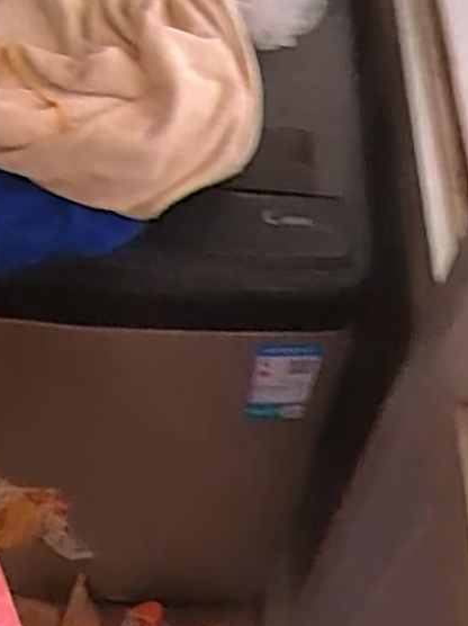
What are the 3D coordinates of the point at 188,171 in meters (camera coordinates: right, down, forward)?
(-0.038, -0.117, 0.712)

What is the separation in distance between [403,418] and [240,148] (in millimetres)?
323

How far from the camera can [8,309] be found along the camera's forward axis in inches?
30.96

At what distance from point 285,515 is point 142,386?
270mm

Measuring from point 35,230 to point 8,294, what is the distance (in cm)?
7.0

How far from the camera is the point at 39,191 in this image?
0.73 metres

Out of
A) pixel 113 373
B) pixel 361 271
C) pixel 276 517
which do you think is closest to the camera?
pixel 361 271

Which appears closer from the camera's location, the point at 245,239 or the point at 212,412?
the point at 245,239

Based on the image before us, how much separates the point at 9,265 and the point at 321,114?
13.82 inches

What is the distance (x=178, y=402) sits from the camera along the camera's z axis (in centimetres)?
91.0

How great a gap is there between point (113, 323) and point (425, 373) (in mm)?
303

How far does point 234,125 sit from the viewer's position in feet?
2.43

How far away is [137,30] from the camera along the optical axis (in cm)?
75.5

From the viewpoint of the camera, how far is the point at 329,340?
2.743 feet

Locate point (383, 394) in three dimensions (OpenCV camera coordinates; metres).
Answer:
(0.151, 0.083, 0.871)

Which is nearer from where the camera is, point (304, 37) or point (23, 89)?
point (23, 89)

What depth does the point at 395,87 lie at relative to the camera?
0.90 m

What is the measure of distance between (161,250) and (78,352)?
0.14 metres

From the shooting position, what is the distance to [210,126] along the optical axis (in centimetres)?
71.5

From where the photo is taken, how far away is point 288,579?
3.661 feet

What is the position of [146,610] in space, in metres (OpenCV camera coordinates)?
(-0.126, 0.429, 1.222)

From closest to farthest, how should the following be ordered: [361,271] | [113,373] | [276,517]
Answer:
[361,271] → [113,373] → [276,517]

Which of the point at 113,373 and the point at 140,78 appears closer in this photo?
the point at 140,78
